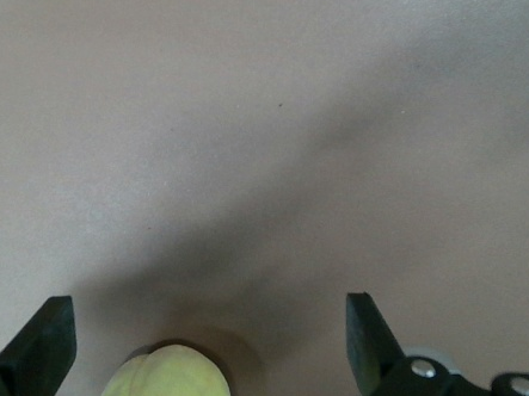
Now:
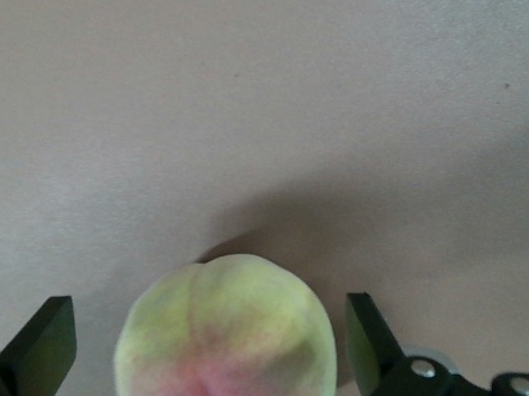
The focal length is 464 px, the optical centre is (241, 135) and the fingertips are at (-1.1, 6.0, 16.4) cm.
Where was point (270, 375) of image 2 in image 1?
out of view
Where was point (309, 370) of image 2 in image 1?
out of view
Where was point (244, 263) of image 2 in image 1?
[165, 360]
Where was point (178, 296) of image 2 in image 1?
[123, 392]
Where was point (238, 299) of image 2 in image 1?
[155, 394]
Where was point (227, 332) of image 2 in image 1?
out of view
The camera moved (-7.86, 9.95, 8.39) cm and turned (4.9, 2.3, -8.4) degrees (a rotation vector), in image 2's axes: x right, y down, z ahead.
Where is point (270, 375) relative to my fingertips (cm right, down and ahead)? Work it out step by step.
In image 1: out of view, so can't triangulate
Depth by eye ≈ 14.9 cm
Right of the camera = (x − centre x) × depth / focal length = (270 − 241) × 14.9 / 464 = 0.9 cm
Down from the camera = (y − centre y) × depth / focal length = (375 − 135) × 14.9 / 464 = 7.7 cm
Offset = (right, down, depth) − fingertips = (0.9, 7.7, 14.9) − (-1.1, 6.0, 16.4) = (2.0, 1.7, -1.5) cm
If I closed now, would that point be between the fingertips? maybe
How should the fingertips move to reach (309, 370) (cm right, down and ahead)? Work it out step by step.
In image 1: out of view, so can't triangulate
Depth by eye ≈ 15.4 cm
Right of the camera = (x − centre x) × depth / focal length = (309 − 241) × 15.4 / 464 = 2.3 cm
Down from the camera = (y − centre y) × depth / focal length = (370 − 135) × 15.4 / 464 = 7.8 cm
Offset = (right, down, depth) − fingertips = (2.3, 7.8, 15.4) − (-1.1, 6.0, 16.4) = (3.4, 1.8, -1.0) cm
If I closed now, would that point be between the fingertips? no
